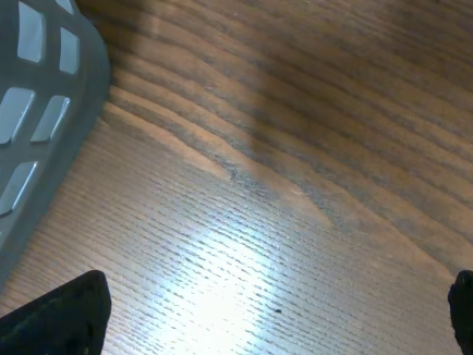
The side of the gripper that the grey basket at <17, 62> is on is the left.
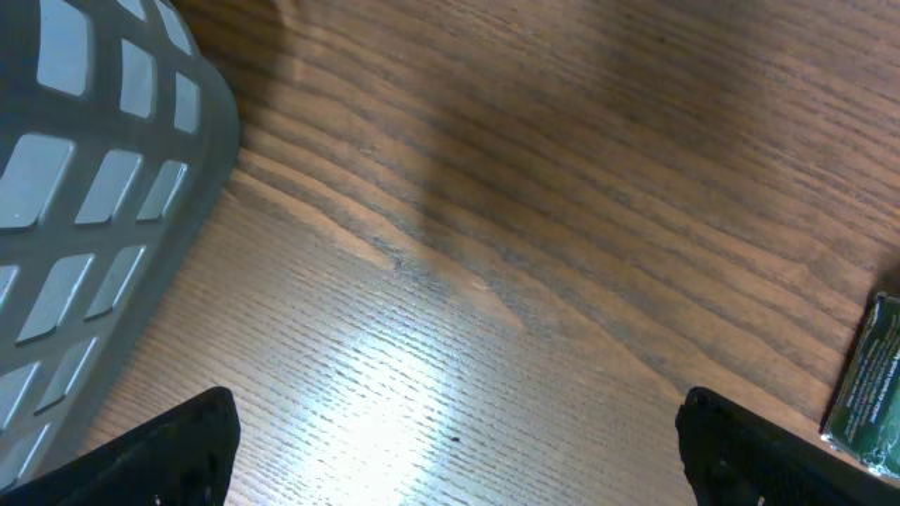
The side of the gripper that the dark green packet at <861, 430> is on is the right.
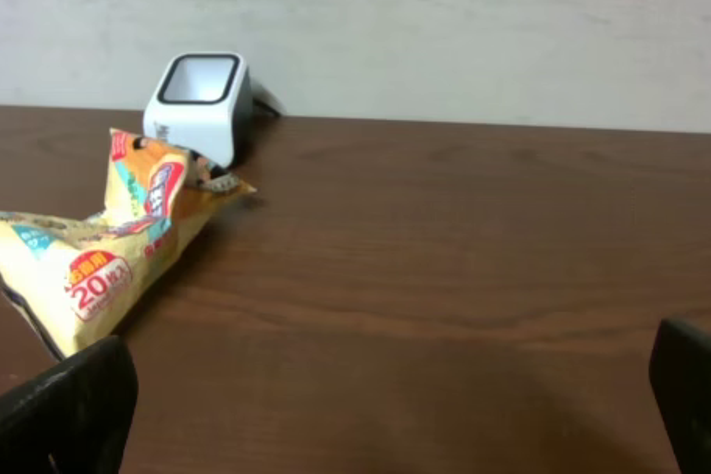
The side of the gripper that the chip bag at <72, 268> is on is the left.
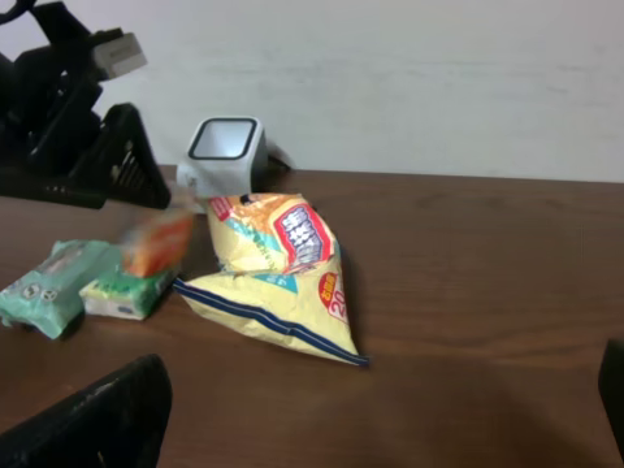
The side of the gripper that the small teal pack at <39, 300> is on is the left.
